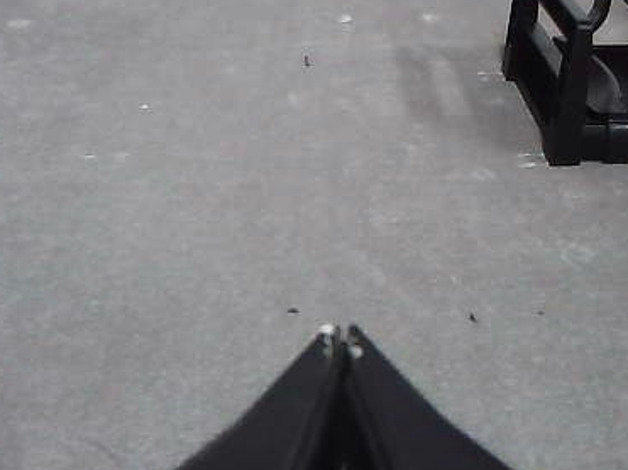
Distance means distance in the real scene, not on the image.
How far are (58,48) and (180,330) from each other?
1.006ft

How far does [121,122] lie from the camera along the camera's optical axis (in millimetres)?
455

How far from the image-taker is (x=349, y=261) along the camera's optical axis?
35.4 centimetres

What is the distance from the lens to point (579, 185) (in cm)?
40.4

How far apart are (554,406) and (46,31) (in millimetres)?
453

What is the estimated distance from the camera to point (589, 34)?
0.37 meters

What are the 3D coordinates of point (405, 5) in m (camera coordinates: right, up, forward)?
(0.074, 0.186, 0.613)

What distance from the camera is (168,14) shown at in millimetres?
593

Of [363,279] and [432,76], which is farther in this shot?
[432,76]

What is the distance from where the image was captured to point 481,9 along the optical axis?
607 millimetres

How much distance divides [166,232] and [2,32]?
28.8 cm

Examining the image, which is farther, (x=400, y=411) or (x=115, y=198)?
(x=115, y=198)

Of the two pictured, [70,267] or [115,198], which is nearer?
[70,267]

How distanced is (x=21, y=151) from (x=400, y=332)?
242mm

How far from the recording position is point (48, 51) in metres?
0.54

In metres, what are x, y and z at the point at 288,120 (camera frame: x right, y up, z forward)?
(-0.015, 0.069, 0.459)

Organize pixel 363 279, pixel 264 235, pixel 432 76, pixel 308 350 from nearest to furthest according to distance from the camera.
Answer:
pixel 308 350, pixel 363 279, pixel 264 235, pixel 432 76

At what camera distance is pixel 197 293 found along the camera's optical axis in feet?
1.10

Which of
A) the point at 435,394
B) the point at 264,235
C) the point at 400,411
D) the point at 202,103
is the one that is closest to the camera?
the point at 400,411

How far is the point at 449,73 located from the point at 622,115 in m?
0.13

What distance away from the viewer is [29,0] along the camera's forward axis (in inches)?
24.26

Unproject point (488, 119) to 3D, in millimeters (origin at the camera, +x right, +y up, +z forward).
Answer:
(107, 71, 463)
